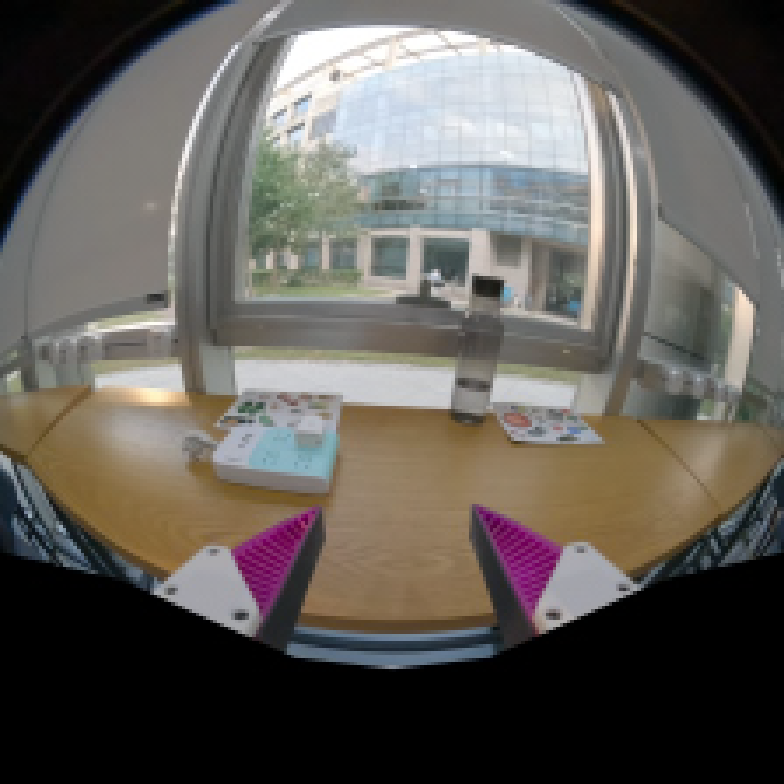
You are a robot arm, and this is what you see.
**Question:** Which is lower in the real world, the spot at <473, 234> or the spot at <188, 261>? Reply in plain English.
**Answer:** Of the spot at <473, 234> and the spot at <188, 261>, the spot at <188, 261> is lower.

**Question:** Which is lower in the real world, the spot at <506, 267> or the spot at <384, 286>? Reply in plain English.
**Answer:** Of the spot at <506, 267> and the spot at <384, 286>, the spot at <384, 286> is lower.

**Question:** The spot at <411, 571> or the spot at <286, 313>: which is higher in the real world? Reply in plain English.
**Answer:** The one that's higher is the spot at <286, 313>.

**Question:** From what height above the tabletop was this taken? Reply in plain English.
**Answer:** The camera is 0.254 m above the tabletop.

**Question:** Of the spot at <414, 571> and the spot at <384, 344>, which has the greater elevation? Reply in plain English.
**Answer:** The one that's higher is the spot at <384, 344>.

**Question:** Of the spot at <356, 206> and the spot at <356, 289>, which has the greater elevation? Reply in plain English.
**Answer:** The one that's higher is the spot at <356, 206>.

